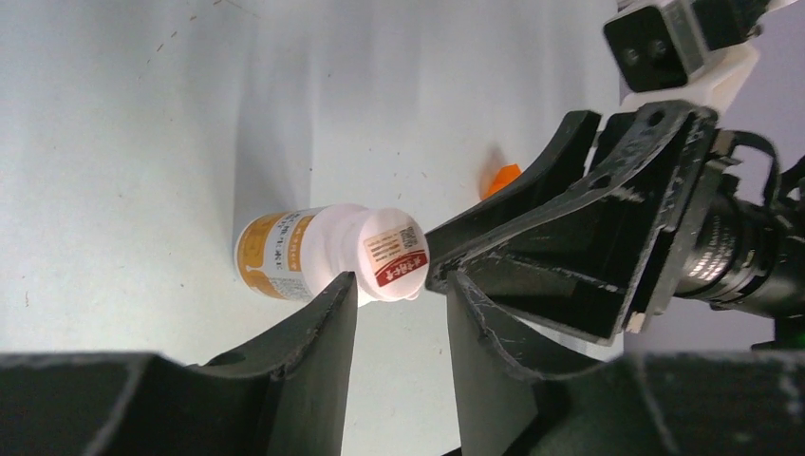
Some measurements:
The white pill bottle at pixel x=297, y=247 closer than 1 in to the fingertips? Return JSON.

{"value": false}

